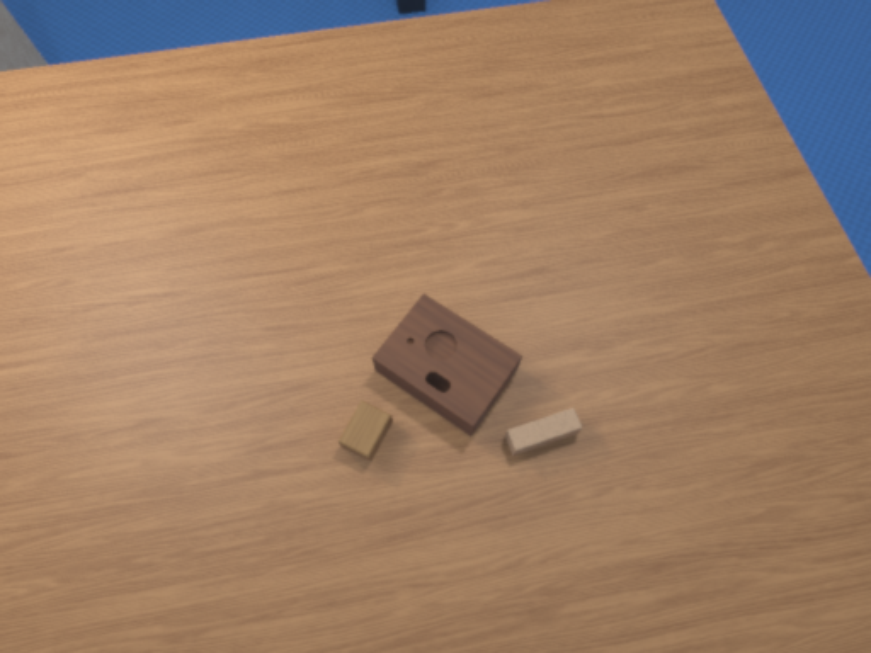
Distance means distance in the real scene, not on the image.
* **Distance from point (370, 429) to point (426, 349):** 8.3 cm
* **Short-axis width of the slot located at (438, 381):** 1.3 cm
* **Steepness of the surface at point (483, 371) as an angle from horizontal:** 0 degrees
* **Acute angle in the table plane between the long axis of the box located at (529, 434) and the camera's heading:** 71 degrees
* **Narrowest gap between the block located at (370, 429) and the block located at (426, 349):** 2.8 cm
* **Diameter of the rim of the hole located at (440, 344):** 2.8 cm
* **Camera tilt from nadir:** 24 degrees
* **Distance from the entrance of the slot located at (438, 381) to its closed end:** 1.9 cm
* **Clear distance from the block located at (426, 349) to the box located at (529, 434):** 2.3 cm
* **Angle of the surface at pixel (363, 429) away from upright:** 90 degrees
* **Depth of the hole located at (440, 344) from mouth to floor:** 0.6 cm
